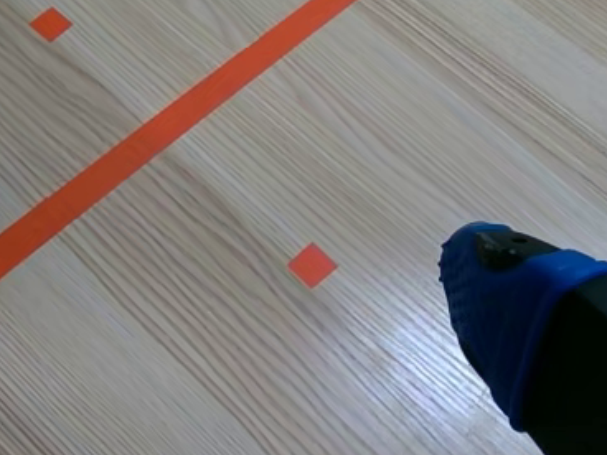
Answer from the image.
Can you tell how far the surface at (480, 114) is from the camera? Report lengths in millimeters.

~401 millimeters

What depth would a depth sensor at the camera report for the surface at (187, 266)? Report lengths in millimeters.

~334 millimeters

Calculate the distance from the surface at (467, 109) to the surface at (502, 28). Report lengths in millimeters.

~74 millimeters

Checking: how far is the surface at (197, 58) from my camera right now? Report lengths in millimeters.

~389 millimeters

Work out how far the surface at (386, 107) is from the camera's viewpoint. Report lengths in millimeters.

~393 millimeters

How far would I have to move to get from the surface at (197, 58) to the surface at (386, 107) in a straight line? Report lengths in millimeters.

~119 millimeters

